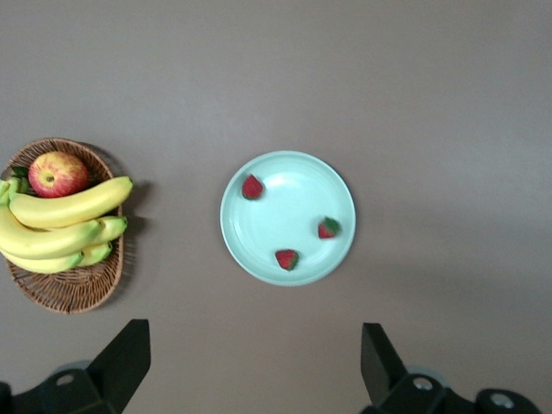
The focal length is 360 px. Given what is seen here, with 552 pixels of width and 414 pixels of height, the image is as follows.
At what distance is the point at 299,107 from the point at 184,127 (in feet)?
0.588

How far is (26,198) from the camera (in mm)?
516

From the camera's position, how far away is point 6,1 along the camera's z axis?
0.563 metres

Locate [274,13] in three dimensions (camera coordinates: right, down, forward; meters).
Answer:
(-0.002, -0.282, 0.520)

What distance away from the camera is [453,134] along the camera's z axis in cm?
51.2

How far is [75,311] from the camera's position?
58.0 cm

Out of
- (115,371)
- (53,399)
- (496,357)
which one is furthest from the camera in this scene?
(496,357)

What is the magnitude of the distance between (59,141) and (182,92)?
20.1 cm

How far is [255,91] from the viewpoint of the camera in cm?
53.6

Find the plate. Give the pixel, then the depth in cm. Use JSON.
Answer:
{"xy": [262, 226], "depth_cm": 55.2}

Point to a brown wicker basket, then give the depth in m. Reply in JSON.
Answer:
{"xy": [67, 282], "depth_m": 0.600}

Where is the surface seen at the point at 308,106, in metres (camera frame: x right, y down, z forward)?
(0.047, -0.149, 0.530)

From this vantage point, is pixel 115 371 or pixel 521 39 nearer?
pixel 115 371

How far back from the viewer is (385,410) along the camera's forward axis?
0.088 meters

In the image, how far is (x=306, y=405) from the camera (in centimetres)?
58.3

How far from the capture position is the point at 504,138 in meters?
0.504

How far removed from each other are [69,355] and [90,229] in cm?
27.5

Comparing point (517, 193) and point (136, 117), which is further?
point (136, 117)

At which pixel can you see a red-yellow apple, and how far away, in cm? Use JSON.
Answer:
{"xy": [58, 173], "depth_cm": 51.4}

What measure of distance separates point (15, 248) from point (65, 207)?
86 millimetres
